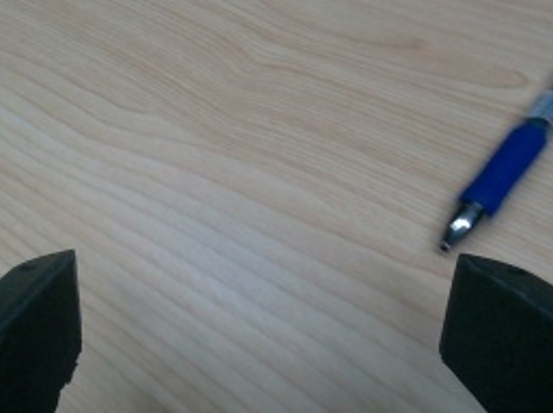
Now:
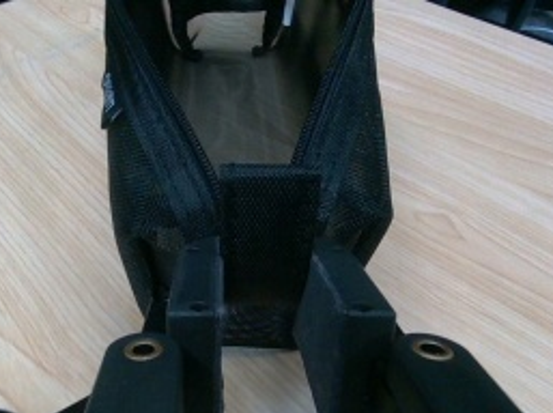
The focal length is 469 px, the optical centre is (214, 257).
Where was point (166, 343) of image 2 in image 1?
on the gripper
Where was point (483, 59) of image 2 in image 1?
out of view
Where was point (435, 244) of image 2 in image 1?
out of view
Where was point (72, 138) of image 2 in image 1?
out of view
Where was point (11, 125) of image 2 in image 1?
out of view
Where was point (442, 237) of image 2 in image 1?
out of view
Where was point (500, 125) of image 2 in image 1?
out of view
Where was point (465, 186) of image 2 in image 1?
out of view
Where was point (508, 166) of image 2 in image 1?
out of view
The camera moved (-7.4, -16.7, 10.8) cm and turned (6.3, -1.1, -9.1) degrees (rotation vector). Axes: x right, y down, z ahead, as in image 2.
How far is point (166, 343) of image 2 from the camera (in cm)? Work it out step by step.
Same point in image 1: it moves with the camera, so can't triangulate
Estimated depth ~ 7.4 cm
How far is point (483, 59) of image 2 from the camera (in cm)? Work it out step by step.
Same point in image 1: out of view, so can't triangulate
Estimated depth ~ 27.9 cm
